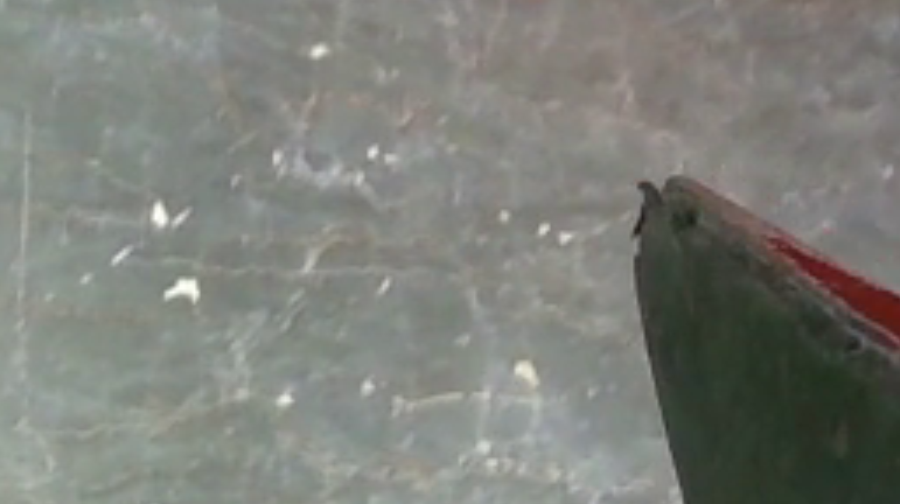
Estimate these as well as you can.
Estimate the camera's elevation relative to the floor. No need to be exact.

~437 mm

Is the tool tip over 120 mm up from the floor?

Yes

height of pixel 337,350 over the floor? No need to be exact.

~0 mm

